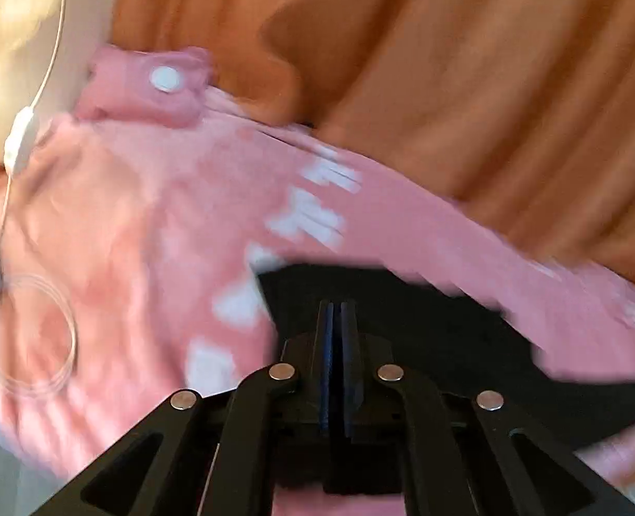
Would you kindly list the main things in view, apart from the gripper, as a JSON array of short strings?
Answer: ["pink blanket with white shapes", "small pink pillow-like object with a white round spot", "orange-brown draped fabric", "black cloth-like item", "white cable with an inline switch-like piece"]
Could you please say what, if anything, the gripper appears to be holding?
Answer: Nothing clearly visible
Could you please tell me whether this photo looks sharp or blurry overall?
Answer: Somewhat blurry
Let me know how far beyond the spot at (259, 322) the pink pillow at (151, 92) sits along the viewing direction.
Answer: 10.3 cm.
